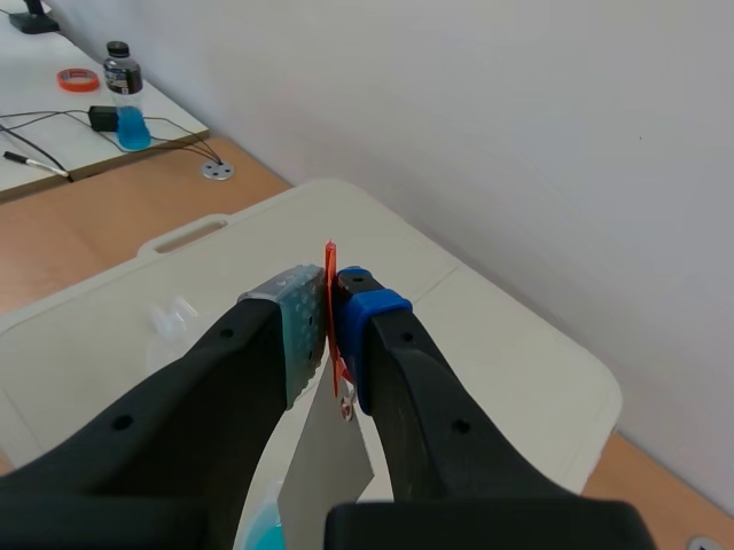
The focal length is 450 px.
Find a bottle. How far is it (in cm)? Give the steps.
Position in the image: (123, 77)
Endpoints: (116, 41), (137, 149)
Size in the image = √((137 - 116)² + (149 - 41)²) = 110 px
Physical size ≈ 22.6 cm
Depth = focal length · physical size / size in the image = 450 · 22.6 / 110 = 92.5 cm
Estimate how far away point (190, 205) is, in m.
0.94
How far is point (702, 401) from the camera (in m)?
0.65
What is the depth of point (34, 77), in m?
1.11
